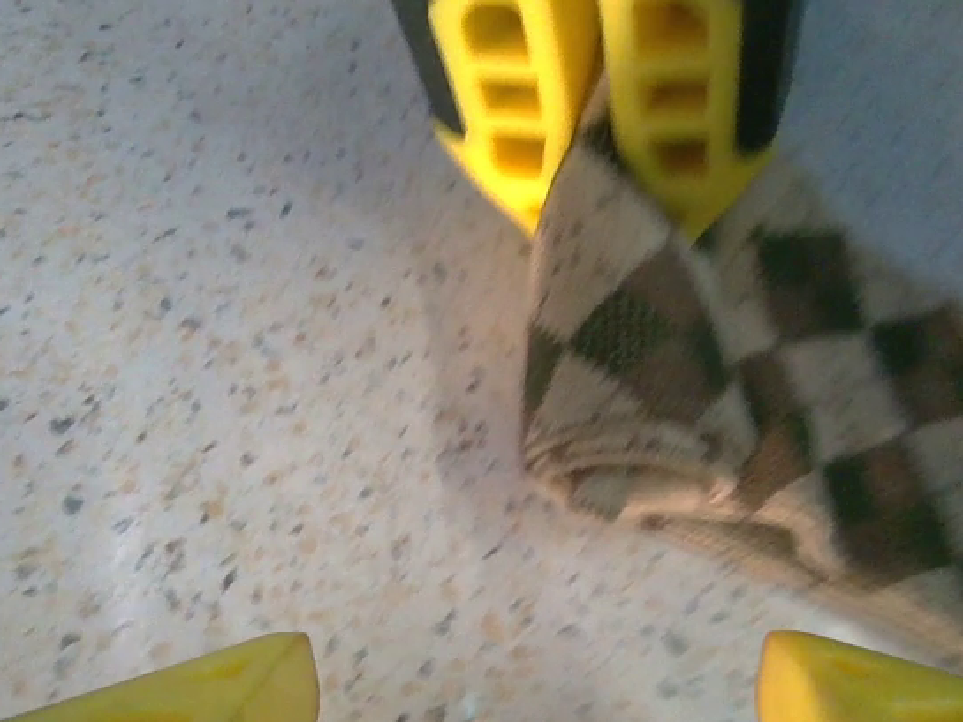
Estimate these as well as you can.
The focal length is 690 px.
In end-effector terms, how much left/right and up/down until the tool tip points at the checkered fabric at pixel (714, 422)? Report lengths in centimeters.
right: 2.8; up: 2.2
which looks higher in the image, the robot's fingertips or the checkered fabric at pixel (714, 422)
the checkered fabric at pixel (714, 422)
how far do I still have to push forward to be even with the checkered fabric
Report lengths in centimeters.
3.0
